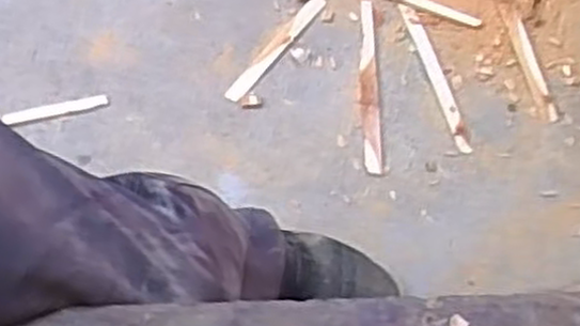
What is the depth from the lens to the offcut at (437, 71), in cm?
115.8
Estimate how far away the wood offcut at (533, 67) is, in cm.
117.1
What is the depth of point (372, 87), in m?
1.142
